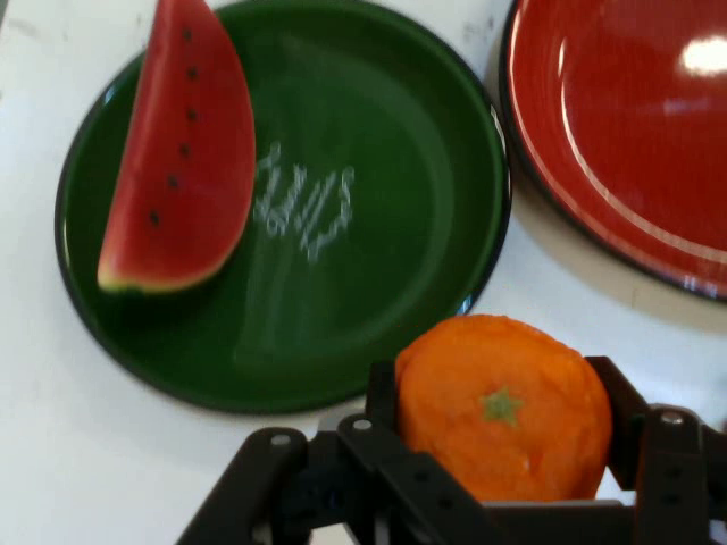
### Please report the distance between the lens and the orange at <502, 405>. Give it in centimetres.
approximately 14.7 centimetres

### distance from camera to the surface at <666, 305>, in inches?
approximately 12.4 inches

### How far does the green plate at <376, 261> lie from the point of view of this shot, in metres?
approximately 0.338 metres

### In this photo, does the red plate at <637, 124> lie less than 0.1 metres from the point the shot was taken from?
no

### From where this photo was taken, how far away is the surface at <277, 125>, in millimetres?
approximately 369 millimetres

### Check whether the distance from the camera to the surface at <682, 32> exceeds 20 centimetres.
yes

